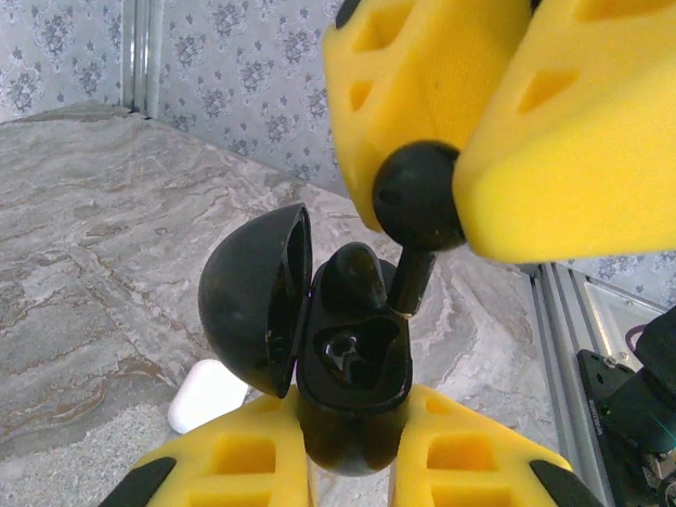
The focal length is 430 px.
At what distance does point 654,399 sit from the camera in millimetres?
373

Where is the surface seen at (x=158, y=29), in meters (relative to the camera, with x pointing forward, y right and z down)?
(0.672, -0.284, -0.354)

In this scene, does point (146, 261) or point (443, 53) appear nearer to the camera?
point (443, 53)

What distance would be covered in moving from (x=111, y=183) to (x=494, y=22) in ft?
1.69

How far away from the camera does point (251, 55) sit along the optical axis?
658 mm

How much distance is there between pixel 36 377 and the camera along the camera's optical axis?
11.49 inches

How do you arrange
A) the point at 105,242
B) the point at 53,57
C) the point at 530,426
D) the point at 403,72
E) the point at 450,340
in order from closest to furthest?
the point at 403,72
the point at 530,426
the point at 105,242
the point at 450,340
the point at 53,57

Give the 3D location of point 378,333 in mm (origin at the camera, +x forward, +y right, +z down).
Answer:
(82, 8, 15)

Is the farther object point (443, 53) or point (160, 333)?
point (160, 333)

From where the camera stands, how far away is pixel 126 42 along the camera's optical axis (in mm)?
667

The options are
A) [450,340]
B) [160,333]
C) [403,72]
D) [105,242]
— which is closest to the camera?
[403,72]

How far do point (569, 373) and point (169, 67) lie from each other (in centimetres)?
73.5

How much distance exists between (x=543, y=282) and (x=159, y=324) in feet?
1.77

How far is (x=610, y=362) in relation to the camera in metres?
0.49

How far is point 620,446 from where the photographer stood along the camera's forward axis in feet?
1.27

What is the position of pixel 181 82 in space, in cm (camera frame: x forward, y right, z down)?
(71.2, -26.2, -28.5)

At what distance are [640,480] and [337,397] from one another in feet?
1.42

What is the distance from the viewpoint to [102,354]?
32.0 centimetres

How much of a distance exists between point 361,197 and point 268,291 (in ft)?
0.07

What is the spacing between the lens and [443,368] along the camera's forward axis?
0.41 metres

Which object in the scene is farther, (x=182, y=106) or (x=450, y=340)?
(x=182, y=106)

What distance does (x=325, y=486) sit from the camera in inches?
11.41

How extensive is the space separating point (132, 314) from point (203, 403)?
4.59 inches
